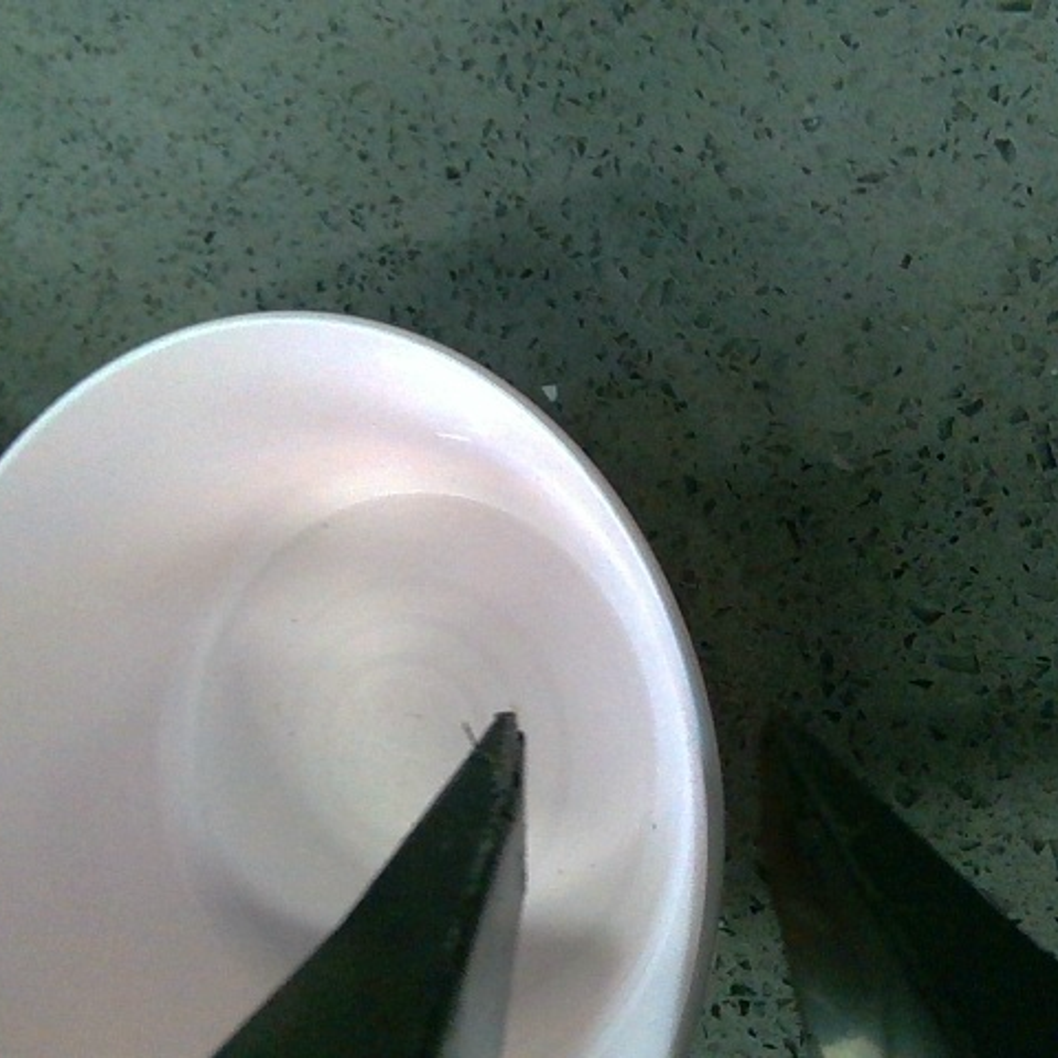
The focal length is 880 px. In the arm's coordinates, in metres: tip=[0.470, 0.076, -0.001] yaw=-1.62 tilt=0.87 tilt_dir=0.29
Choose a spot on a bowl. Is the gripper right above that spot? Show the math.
Bowl: at (195, 664)
Where the gripper would land: (694, 748)
Offset right in the image ~ -0.086 m
Offset up in the image ~ 0.014 m
Image right, in the arm's axes = (cos(yaw), sin(yaw)) = (cos(-1.62), sin(-1.62)) = (-0.049, -0.999)
Image up, in the arm's axes = (-sin(yaw), cos(yaw)) = (0.999, -0.049)
Move = offset right * image right + offset up * image up = -0.086 * (-0.049, -0.999) + 0.014 * (0.999, -0.049) = (0.018, 0.085) m
New position = tip + move = (0.470, 0.076) + (0.018, 0.085) = (0.488, 0.161) m
Distance to move = sqrt(0.018**2 + 0.085**2) = 0.087 m
Lined up (within 0.02 m)? 0.087 >= 0.02, so no
